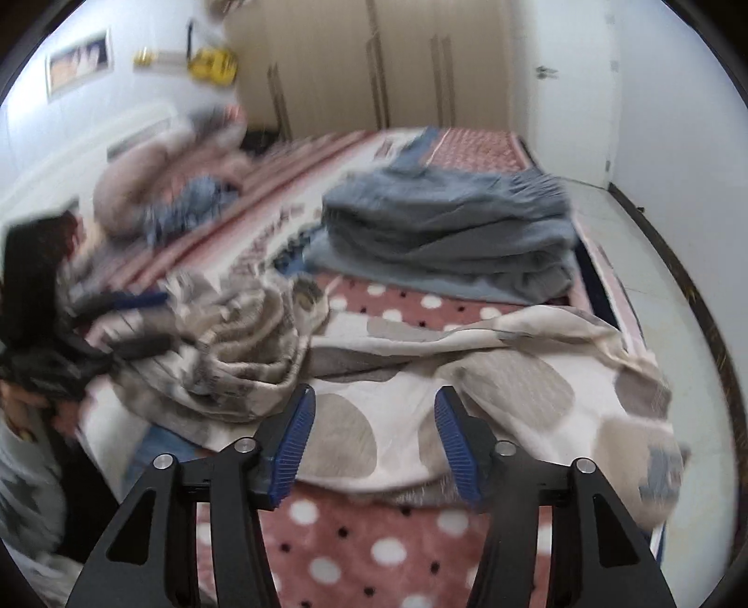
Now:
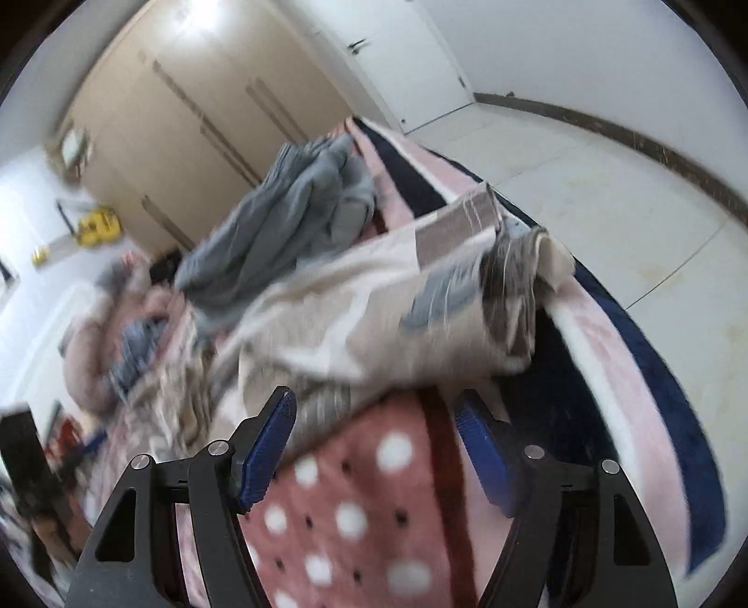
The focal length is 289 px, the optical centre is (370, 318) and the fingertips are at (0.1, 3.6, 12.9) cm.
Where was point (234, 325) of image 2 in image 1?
[369, 283]
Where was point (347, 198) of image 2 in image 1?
[562, 266]
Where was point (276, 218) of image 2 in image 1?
[499, 232]
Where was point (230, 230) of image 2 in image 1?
[449, 203]
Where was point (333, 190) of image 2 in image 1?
[559, 255]
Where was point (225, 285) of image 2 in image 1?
[394, 244]
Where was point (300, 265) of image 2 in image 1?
[480, 287]
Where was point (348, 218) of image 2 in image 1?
[551, 284]
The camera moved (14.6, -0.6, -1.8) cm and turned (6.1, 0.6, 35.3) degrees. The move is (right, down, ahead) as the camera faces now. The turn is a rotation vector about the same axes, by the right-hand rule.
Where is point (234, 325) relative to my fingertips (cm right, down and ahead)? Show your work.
Same point in image 1: (369, 283)
Lens distortion: too large to triangulate
Depth ≈ 32.7 cm
Right of the camera ≈ -16.7 cm
Down from the camera ≈ 0.8 cm
Offset = (right, down, depth) − fingertips = (-16.7, 0.8, 32.7) − (0.1, 3.6, 12.9) = (-16.8, -2.8, 19.8) cm
Between the fingers? no
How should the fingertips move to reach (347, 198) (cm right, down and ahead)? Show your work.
Same point in image 1: (562, 266)
Lens distortion: too large to triangulate
Depth ≈ 25.6 cm
Right of the camera ≈ -2.2 cm
Down from the camera ≈ -11.4 cm
Offset = (right, down, depth) − fingertips = (-2.2, -11.4, 25.6) − (0.1, 3.6, 12.9) = (-2.3, -15.0, 12.7) cm
Between the fingers? no
